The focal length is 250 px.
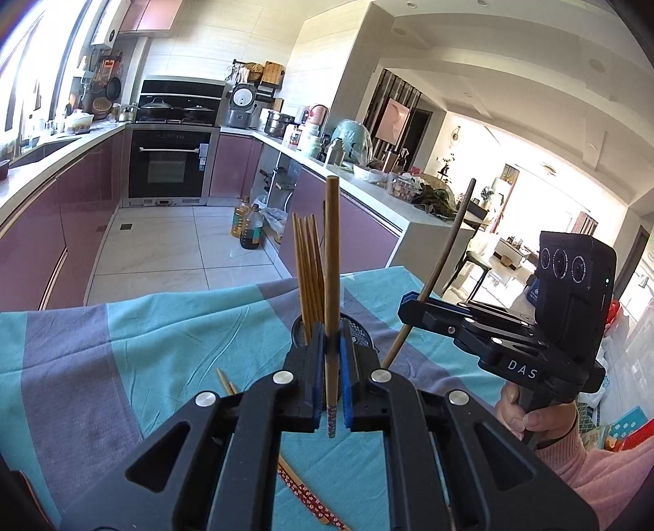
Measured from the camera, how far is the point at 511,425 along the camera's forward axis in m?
0.122

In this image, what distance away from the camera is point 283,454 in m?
0.201

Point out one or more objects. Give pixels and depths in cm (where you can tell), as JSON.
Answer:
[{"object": "black mesh holder", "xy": [360, 333]}, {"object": "light wooden chopstick", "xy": [332, 262], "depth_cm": 11.6}]

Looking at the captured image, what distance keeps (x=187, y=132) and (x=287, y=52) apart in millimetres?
1548

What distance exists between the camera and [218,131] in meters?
1.880

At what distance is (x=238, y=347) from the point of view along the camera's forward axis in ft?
0.976

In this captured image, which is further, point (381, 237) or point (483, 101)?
point (483, 101)

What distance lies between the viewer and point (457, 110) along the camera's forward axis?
3.724m

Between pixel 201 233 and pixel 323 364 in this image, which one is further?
pixel 201 233

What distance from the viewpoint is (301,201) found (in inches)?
55.62

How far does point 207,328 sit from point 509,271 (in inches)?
190.78

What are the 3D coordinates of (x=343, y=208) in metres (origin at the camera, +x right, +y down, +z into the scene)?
(0.062, -0.241, 1.073)

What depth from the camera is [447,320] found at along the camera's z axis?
0.140 metres

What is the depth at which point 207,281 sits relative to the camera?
1421 mm

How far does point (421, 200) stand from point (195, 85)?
2.426 metres

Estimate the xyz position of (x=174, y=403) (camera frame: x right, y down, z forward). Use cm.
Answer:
(-16.5, 14.8, 20.0)

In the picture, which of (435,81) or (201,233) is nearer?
(201,233)

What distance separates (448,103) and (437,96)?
455 millimetres
